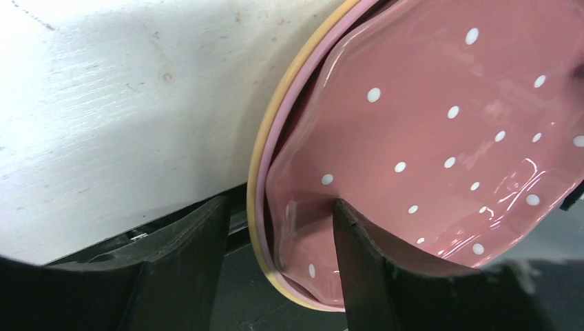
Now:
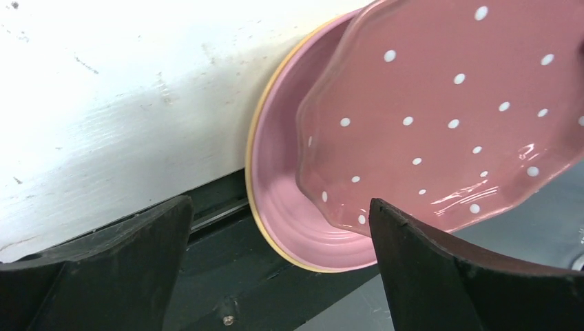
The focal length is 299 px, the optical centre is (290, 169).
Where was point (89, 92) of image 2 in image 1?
[41, 62]
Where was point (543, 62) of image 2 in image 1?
moved
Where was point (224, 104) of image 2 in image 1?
[252, 84]
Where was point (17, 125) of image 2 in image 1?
out of view
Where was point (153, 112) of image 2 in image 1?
[146, 94]
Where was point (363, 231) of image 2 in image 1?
hidden
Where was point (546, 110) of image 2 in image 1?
moved
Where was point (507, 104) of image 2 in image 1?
moved
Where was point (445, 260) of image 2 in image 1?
on the gripper
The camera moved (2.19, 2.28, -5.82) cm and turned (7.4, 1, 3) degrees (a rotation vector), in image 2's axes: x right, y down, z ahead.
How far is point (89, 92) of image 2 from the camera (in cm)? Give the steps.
Match in image 1: (41, 62)
Lens distortion: small
Corrected for the turn = (41, 62) rotated by (-7.4, -1, -3) degrees = (37, 115)
Disparity in x = 37 − 89 = -52 px
Pixels from centre = 37 − 290 = -253 px
Depth = (focal length × move right − pixels from centre × move ahead) / disparity = (299 × 2.19 − (-253) × (-5.82)) / (-52) = (654.81 − 1472.46) / (-52) = -817.65 / (-52) = 15.7 cm
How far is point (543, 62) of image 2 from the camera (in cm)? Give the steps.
Match in image 1: it moved, so can't triangulate
Estimated depth ≈ 16.5 cm
